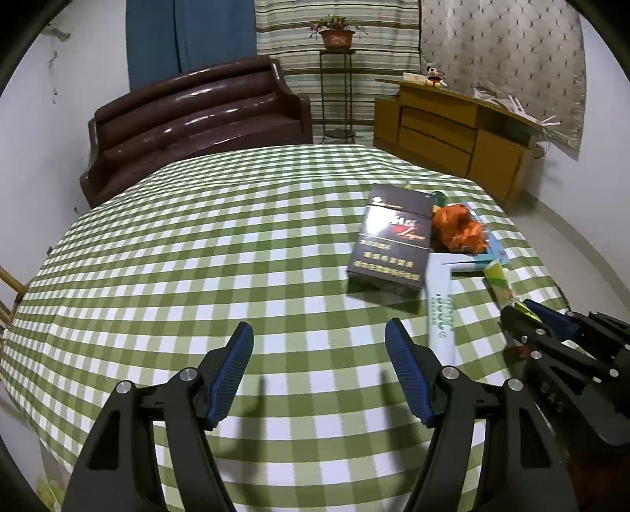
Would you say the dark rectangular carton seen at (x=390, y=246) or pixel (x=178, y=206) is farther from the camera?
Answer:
Pixel (x=178, y=206).
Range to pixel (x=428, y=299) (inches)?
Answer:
6.5 inches.
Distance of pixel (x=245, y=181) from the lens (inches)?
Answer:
13.8 inches.
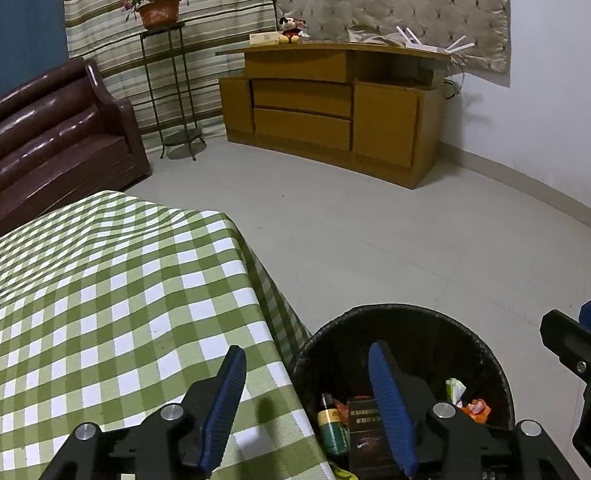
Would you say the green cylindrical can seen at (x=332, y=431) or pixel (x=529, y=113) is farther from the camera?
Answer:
Pixel (x=529, y=113).
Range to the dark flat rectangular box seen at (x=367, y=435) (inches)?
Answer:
9.8 inches.
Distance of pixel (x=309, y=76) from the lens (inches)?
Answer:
55.1 inches.
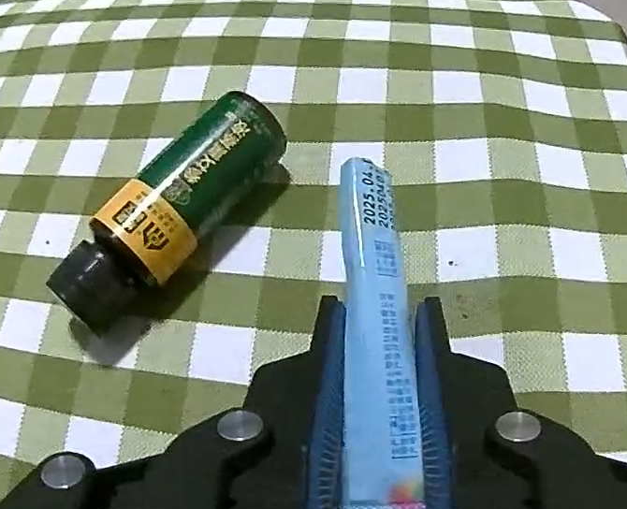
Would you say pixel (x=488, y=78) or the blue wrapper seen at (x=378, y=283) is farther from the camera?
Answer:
Pixel (x=488, y=78).
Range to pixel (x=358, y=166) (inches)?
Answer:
5.8 inches.
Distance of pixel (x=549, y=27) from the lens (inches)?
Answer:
7.4 inches.
